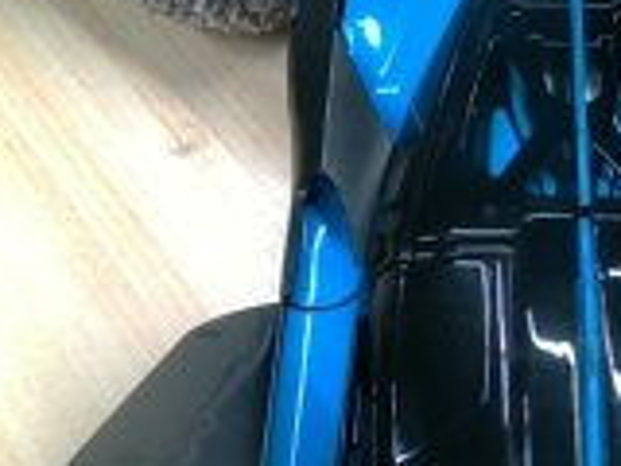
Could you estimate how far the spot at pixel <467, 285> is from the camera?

76 mm from the camera.

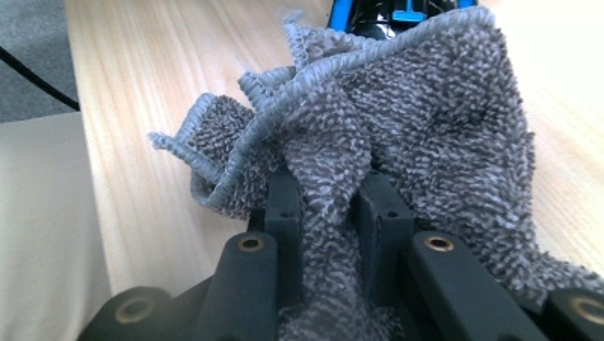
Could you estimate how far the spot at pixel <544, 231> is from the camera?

119 mm from the camera.

